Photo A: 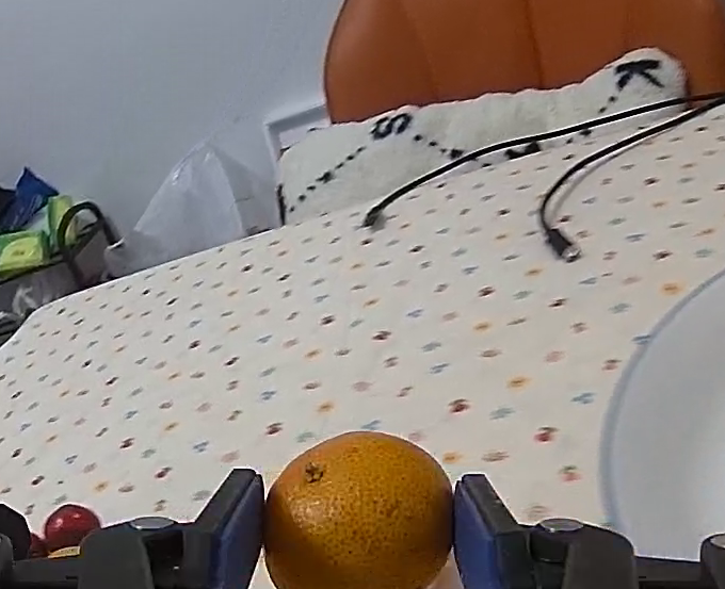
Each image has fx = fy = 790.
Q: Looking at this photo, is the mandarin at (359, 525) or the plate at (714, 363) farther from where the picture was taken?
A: plate
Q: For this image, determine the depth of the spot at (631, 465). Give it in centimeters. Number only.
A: 21.0
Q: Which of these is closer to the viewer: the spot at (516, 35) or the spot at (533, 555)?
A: spot at (533, 555)
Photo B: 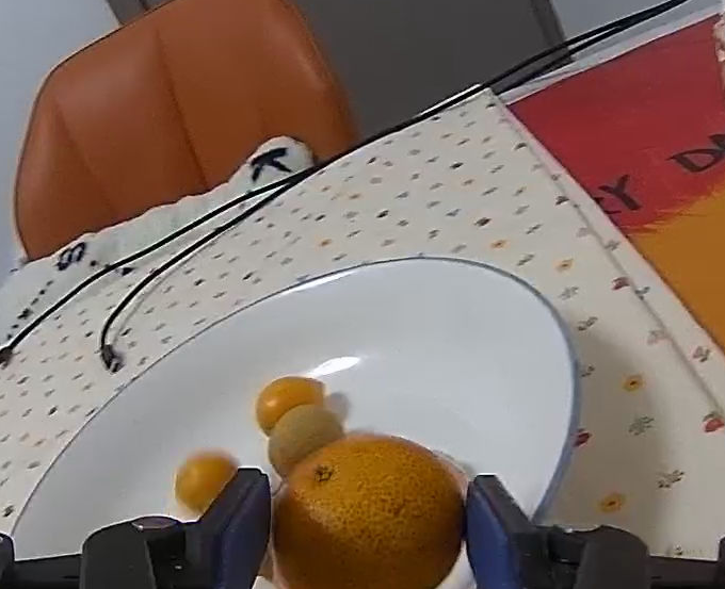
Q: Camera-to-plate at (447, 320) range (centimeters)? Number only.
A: 27.8
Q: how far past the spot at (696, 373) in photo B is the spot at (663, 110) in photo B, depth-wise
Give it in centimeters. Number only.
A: 18.2
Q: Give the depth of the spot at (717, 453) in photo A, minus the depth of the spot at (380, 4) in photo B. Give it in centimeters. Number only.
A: -144.1
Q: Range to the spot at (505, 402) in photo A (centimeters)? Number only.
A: 31.0
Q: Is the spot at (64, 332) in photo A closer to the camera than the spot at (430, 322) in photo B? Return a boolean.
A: False
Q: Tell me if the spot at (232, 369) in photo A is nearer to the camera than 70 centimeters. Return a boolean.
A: True
